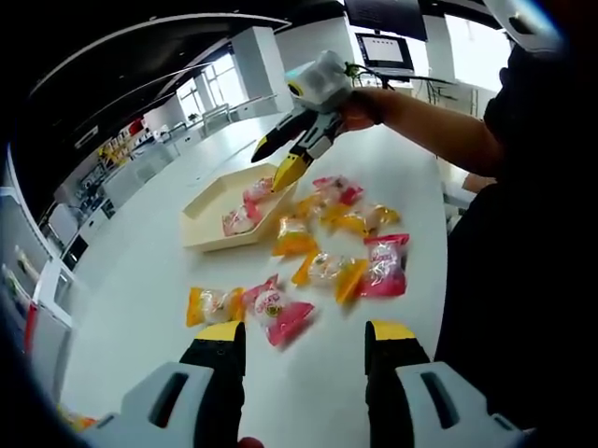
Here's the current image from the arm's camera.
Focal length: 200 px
I need to know if the spot at pixel (188, 279) is closer than 13 cm to the camera. Return a boolean.
False
What's the range from the camera to the spot at pixel (239, 312) (centimeters)?
17.5
Need depth of the spot at pixel (339, 196) from the camera. Report lengths in centimeters.
26.3
i need the depth for the spot at pixel (344, 317)
Report lengths in centimeters.
16.1
For this image, determine the depth of the spot at pixel (230, 309). Report lengths in centimeters.
17.2
What's the 3D distance the spot at pixel (339, 196) to the spot at pixel (239, 312) (centimeters)?
19.0
